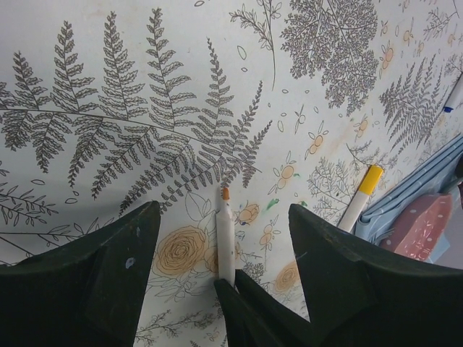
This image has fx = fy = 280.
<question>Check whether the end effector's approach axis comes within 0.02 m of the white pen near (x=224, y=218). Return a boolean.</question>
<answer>false</answer>
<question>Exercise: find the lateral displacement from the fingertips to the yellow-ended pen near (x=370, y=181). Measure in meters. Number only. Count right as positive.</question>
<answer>0.150</answer>
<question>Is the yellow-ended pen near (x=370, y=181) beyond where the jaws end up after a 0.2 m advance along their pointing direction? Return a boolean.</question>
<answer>false</answer>
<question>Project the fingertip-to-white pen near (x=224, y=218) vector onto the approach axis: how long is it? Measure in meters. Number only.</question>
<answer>0.021</answer>
